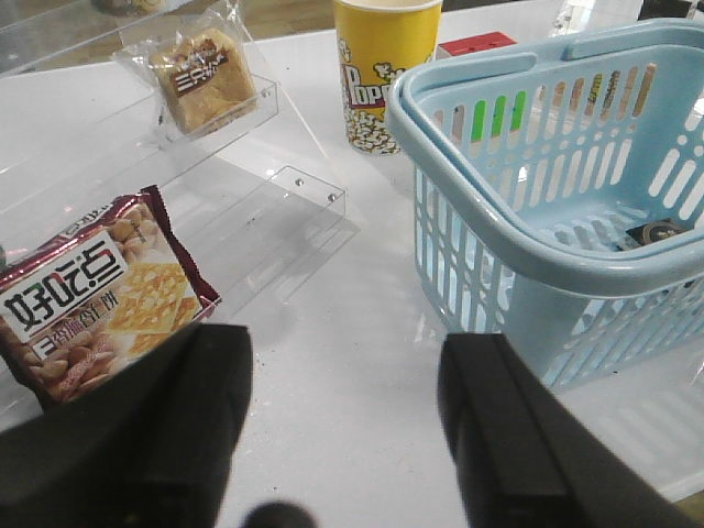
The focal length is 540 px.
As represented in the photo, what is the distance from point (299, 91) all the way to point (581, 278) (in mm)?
578

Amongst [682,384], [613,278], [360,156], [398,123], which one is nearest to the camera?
[613,278]

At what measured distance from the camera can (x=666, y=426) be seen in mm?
394

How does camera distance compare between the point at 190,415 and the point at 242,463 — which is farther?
the point at 242,463

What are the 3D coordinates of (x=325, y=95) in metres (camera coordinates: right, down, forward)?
(-0.039, -0.200, 0.749)

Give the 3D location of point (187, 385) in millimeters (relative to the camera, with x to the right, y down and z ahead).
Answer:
(-28, 25, 92)

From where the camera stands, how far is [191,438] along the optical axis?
80 mm

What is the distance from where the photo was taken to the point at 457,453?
0.321 ft

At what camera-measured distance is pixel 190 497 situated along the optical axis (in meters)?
0.073

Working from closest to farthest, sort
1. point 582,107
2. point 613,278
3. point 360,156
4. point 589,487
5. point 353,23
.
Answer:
point 589,487 → point 613,278 → point 582,107 → point 353,23 → point 360,156

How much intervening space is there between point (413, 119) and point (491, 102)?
0.110 metres

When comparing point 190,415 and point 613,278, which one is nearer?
point 190,415

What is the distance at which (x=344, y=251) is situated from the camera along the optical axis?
1.731 ft

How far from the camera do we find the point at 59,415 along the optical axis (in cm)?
7.7

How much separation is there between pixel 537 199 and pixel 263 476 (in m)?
0.348

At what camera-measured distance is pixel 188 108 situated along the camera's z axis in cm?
45.0

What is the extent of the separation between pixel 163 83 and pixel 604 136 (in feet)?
1.287

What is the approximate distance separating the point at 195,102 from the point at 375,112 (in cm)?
21.6

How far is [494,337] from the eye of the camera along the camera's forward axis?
0.363 feet

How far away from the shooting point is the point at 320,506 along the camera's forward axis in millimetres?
357

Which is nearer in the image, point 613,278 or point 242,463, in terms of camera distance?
point 613,278

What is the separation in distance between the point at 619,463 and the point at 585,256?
0.661ft

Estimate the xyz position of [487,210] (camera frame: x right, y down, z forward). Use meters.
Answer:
(0.071, -0.015, 0.284)
